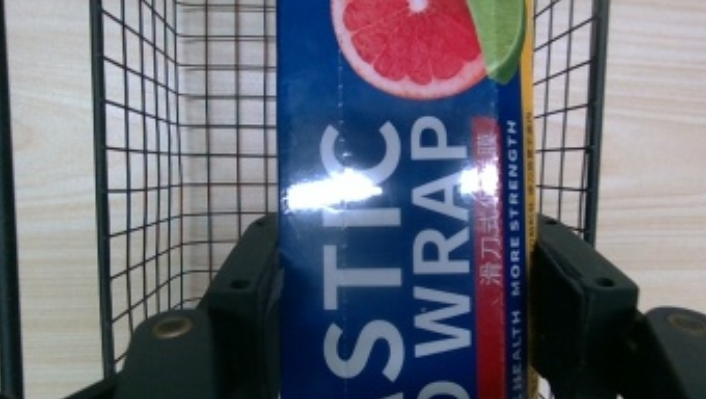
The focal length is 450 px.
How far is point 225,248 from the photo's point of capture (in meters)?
0.207

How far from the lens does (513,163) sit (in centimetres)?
7.4

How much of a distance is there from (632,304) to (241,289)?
5.8 cm

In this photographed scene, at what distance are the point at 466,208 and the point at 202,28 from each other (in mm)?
170

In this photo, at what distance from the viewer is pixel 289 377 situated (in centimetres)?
7.4

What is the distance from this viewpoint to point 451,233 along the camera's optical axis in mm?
73

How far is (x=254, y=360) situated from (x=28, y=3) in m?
0.205

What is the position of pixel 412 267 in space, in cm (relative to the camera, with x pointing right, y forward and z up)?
(1.0, 7.3, -1.1)

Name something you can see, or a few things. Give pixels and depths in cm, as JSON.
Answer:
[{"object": "blue box", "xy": [401, 225], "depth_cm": 7.4}]

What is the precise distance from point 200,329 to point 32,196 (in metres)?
0.181

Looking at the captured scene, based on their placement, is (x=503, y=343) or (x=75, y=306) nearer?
(x=503, y=343)

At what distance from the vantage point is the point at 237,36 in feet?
0.660

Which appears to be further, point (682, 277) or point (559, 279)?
point (682, 277)

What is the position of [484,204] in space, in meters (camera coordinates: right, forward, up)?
(0.022, 0.073, -0.001)

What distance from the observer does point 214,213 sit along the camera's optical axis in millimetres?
205

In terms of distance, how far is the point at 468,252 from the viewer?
7.3 cm

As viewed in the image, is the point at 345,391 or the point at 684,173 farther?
the point at 684,173

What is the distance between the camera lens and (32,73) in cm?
19.5
